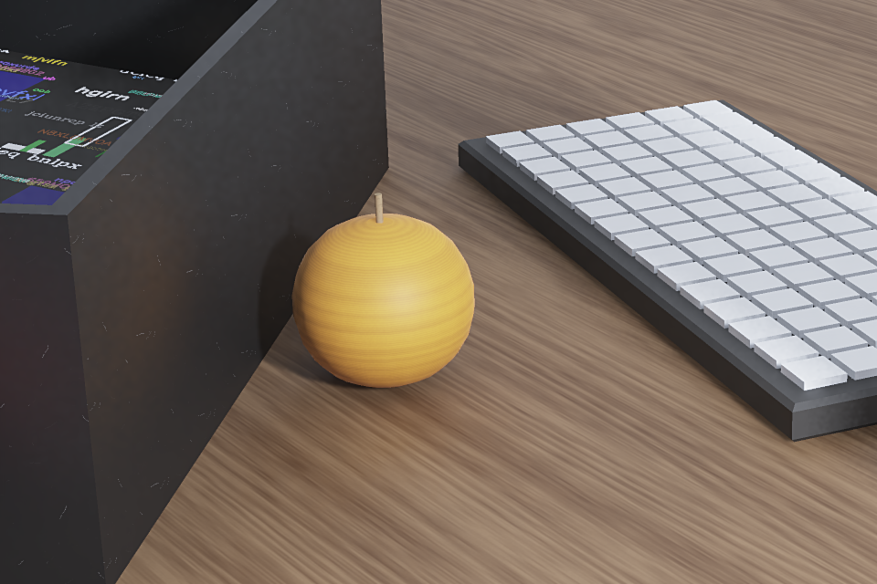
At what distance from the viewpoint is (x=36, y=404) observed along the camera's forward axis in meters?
0.668

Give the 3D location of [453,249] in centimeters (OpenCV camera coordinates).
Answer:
(0.5, -1.5, 80.5)

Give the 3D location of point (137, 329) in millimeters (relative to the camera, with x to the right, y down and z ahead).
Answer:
(-91, 11, 705)

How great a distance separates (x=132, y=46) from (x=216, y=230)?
0.267m

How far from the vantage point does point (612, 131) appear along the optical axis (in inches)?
39.86

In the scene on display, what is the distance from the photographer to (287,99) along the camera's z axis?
0.861 m

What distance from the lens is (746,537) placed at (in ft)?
2.320

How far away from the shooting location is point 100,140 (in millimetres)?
886

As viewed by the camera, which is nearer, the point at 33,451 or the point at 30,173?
the point at 33,451

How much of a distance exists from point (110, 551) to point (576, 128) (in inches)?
15.49

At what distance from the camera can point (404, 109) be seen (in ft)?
3.636

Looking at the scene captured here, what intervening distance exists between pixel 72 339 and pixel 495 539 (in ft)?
0.478

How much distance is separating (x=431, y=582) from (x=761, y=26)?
1.953 ft

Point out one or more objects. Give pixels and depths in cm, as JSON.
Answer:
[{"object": "keyboard", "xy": [714, 247], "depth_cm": 88.2}]

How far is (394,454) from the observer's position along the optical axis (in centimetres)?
76.8

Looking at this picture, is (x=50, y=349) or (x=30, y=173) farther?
(x=30, y=173)

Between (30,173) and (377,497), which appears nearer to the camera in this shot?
(377,497)

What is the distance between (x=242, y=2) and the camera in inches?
39.67
